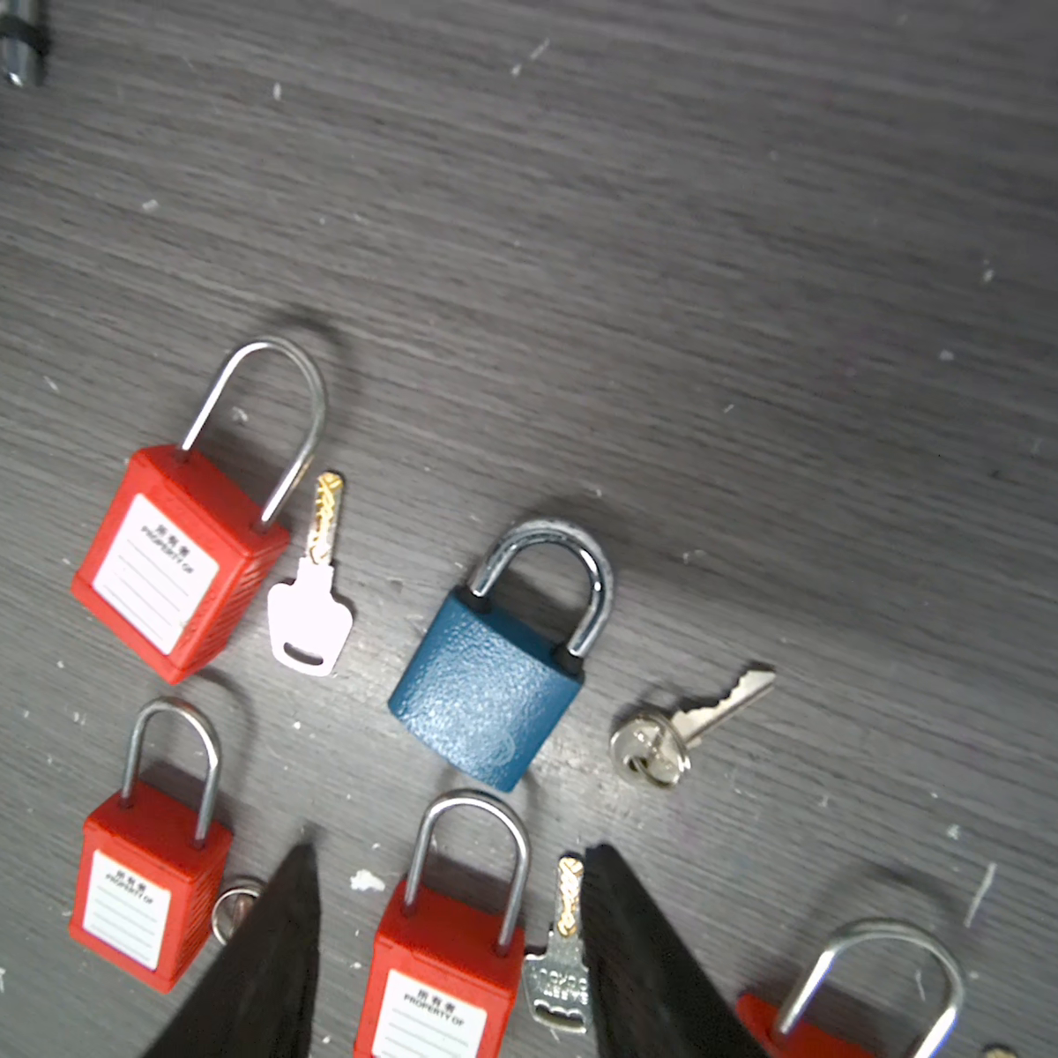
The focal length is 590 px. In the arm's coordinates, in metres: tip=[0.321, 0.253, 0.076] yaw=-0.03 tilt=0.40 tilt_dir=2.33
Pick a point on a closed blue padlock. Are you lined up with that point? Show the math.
Closed blue padlock: pixel (486, 686)
Where the gripper would land: (513, 721)
Offset right in the image ≈ -0.006 m
Offset up in the image ≈ 0.008 m
Image right, in the arm's axes = (cos(yaw), sin(yaw)) = (cos(-0.03), sin(-0.03)) = (1.000, -0.030)
Image up, in the arm's axes = (-sin(yaw), cos(yaw)) = (0.030, 1.000)
Move = offset right × image right + offset up × image up = -0.006 × (1.000, -0.030) + 0.008 × (0.030, 1.000) = (-0.006, 0.008) m
New position = tip + move = (0.321, 0.253) + (-0.006, 0.008) = (0.315, 0.261) m
Distance to move = √((-0.006)² + 0.008²) = 0.010 m
Lined up (within 0.02 m)? 0.010 < 0.02, so yes
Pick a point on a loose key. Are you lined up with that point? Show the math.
Loose key: pixel (690, 724)
Where the gripper would land: (513, 721)
Offset right in the image ≈ 0.041 m
Offset up in the image ≈ -0.002 m
Image right, in the arm's axes = (cos(yaw), sin(yaw)) = (cos(-0.03), sin(-0.03)) = (1.000, -0.030)
Image up, in the arm's axes = (-sin(yaw), cos(yaw)) = (0.030, 1.000)
Move = offset right × image right + offset up × image up = 0.041 × (1.000, -0.030) + (-0.002) × (0.030, 1.000) = (0.041, -0.003) m
New position = tip + move = (0.321, 0.253) + (0.041, -0.003) = (0.362, 0.250) m
Distance to move = √(0.041² + (-0.003)²) = 0.041 m
Lined up (within 0.02 m)? 0.041 ≥ 0.02, so no
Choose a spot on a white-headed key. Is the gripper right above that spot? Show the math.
White-headed key: pixel (311, 596)
Where the gripper would land: (513, 721)
Offset right in the image ≈ -0.058 m
Offset up in the image ≈ 0.021 m
Image right, in the arm's axes = (cos(yaw), sin(yaw)) = (cos(-0.03), sin(-0.03)) = (1.000, -0.030)
Image up, in the arm's axes = (-sin(yaw), cos(yaw)) = (0.030, 1.000)
Move = offset right × image right + offset up × image up = -0.058 × (1.000, -0.030) + 0.021 × (0.030, 1.000) = (-0.057, 0.023) m
New position = tip + move = (0.321, 0.253) + (-0.057, 0.023) = (0.264, 0.276) m
Distance to move = √((-0.057)² + 0.023²) = 0.061 m
Lined up (within 0.02 m)? 0.061 ≥ 0.02, so no
